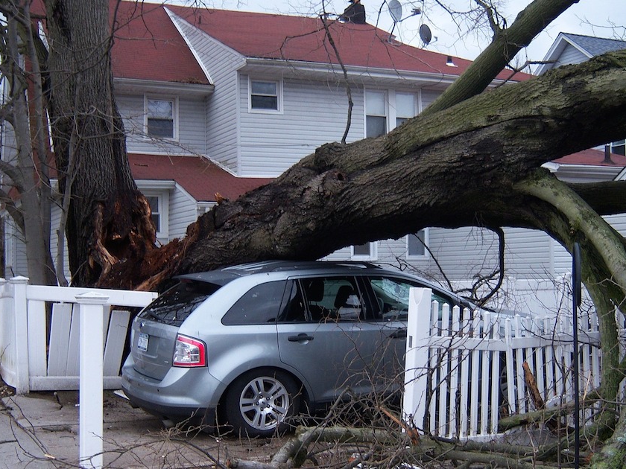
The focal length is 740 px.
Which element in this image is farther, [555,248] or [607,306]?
[555,248]

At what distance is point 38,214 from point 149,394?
3.92m

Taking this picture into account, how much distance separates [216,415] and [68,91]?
505 cm

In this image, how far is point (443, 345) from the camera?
538cm

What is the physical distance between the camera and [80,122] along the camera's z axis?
9311 mm

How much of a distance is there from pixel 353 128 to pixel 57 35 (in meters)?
11.0

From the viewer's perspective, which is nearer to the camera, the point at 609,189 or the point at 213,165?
the point at 609,189

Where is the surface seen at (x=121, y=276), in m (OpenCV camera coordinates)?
(-2.26, 0.50, 8.84)

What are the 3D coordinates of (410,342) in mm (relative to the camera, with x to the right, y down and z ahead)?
(703, 783, 5368)

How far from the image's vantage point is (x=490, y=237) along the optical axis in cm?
2246

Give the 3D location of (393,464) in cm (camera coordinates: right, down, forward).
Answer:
(41, 119, 384)

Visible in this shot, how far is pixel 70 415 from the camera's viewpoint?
24.9 ft

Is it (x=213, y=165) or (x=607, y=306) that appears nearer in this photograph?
(x=607, y=306)

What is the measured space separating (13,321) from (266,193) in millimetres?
3196

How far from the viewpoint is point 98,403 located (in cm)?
501

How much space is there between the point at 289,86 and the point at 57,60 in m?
9.99

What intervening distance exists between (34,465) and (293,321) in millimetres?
2471

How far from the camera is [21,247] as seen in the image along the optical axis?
2112 centimetres

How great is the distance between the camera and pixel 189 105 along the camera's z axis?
1981 cm

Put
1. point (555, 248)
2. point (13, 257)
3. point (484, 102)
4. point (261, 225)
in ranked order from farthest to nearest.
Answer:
point (13, 257) → point (555, 248) → point (261, 225) → point (484, 102)

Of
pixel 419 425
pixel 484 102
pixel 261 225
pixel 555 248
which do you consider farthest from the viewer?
pixel 555 248

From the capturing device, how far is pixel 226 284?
687 centimetres

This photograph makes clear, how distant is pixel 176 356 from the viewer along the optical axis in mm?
6518
